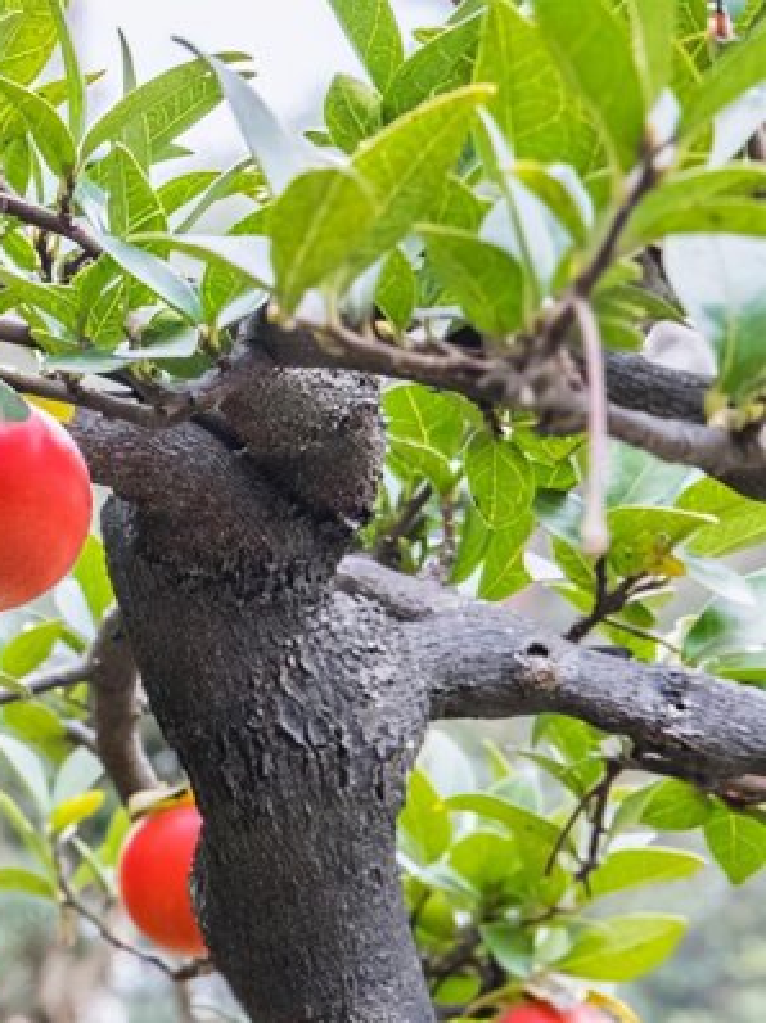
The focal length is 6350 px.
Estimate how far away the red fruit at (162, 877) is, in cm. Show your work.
Opposite edges: (180, 797), (187, 957)
Physical size ≈ 2.5 cm
Size in the image = √((187 - 180)² + (957 - 797)²) = 160 px
Depth = focal length · physical size / size in the image = 6350 · 2.5 / 160 = 99.2 cm
